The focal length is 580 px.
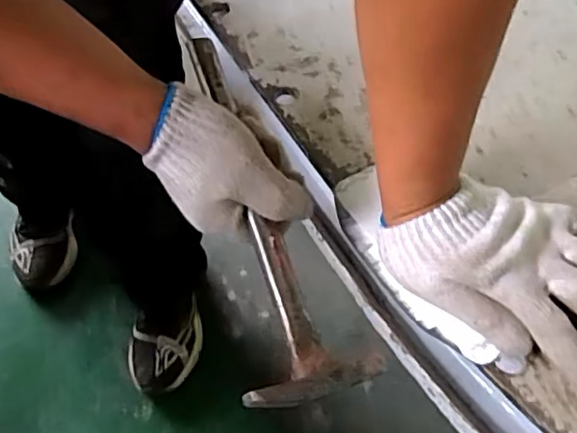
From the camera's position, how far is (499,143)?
50.6 centimetres

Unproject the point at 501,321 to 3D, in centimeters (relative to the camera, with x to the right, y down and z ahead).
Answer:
(14.0, 6.9, 38.4)

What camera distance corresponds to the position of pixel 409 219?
1.315 feet

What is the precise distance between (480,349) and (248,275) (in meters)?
0.68

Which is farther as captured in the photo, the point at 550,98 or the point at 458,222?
the point at 550,98

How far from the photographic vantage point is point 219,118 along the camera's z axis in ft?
1.33

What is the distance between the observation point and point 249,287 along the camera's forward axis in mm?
1042

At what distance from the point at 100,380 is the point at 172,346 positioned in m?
0.14

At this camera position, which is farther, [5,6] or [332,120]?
[332,120]

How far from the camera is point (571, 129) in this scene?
52.2 centimetres

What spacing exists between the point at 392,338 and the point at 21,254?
0.74 metres

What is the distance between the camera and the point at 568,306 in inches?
15.18

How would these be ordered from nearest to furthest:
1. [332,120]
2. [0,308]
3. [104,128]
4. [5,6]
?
[5,6], [104,128], [332,120], [0,308]

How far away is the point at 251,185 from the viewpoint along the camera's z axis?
0.41 metres

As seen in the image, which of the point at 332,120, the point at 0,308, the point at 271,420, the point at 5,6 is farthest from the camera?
the point at 0,308

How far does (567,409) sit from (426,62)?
242mm

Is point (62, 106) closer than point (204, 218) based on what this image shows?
Yes

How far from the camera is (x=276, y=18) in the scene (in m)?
0.62

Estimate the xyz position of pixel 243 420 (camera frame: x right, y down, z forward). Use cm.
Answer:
(-6.9, 31.4, 89.5)

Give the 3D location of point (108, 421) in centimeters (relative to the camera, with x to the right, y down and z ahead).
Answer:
(-27.9, 31.7, 90.1)

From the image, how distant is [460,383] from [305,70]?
12.63 inches

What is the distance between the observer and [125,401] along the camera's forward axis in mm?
912

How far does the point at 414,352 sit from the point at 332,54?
296mm
